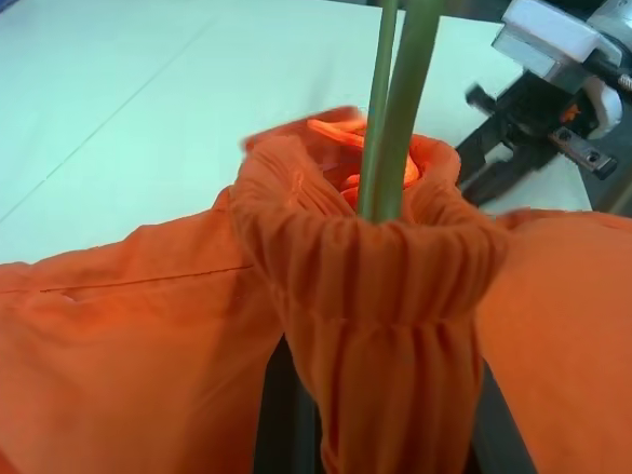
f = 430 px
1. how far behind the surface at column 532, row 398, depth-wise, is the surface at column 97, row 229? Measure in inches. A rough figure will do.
5 inches, approximately.
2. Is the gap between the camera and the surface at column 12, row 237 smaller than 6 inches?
no
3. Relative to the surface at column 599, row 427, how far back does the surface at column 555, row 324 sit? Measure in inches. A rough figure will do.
1 inch more distance.
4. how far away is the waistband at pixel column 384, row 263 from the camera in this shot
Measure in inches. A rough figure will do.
Depth: 3 inches.
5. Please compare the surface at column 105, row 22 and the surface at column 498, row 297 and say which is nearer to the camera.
Closer: the surface at column 498, row 297
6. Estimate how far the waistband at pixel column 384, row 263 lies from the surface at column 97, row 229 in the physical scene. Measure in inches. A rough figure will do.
It's about 10 inches.
